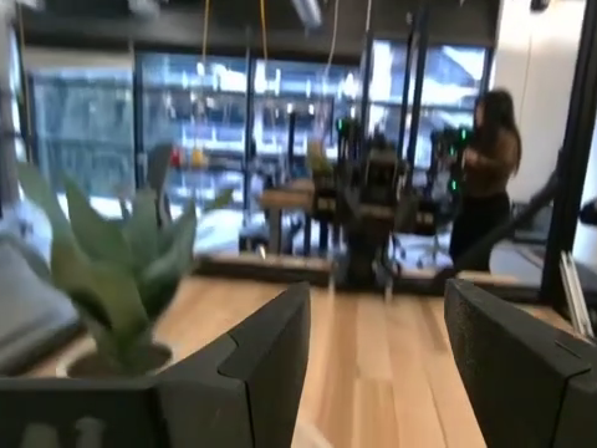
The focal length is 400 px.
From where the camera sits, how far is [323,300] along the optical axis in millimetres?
707

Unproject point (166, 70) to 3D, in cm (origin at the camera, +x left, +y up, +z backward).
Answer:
(136.5, 159.8, -434.5)

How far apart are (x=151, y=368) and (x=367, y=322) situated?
0.359 meters

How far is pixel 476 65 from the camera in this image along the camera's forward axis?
4.034 metres

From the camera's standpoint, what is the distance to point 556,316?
2.196ft

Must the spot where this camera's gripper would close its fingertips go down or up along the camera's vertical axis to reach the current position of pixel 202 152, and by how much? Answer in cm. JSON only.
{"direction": "up", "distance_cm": 78.2}

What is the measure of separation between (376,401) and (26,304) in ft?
9.334

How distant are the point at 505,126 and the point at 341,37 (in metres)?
2.272

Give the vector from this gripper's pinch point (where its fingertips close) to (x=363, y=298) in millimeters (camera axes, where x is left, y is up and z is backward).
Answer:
(-99, -115, -619)

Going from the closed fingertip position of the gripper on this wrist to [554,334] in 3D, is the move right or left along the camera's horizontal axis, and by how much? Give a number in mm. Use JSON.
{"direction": "right", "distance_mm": 25}

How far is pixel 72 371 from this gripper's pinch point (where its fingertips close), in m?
0.328

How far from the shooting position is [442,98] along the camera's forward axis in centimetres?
413.9

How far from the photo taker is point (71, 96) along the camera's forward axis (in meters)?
4.522

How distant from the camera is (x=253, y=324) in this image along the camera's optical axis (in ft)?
0.259

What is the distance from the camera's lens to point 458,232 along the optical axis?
249.5 cm

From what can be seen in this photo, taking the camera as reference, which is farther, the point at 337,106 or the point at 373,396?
the point at 337,106

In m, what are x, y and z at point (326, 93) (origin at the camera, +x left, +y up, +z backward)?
(-0.294, 1.330, -4.126)

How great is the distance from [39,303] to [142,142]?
2280 mm

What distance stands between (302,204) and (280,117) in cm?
241.7

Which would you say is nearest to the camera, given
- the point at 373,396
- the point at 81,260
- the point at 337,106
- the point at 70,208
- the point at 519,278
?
the point at 81,260

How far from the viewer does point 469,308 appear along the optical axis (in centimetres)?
8.5

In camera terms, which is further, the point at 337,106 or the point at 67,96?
the point at 67,96

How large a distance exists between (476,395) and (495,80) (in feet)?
15.338

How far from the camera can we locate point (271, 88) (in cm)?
422.0

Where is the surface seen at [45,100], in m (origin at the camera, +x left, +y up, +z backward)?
(2.684, 1.320, -4.566)

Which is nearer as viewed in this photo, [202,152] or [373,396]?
[373,396]

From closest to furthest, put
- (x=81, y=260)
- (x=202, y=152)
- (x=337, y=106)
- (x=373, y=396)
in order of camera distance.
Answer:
(x=81, y=260)
(x=373, y=396)
(x=337, y=106)
(x=202, y=152)
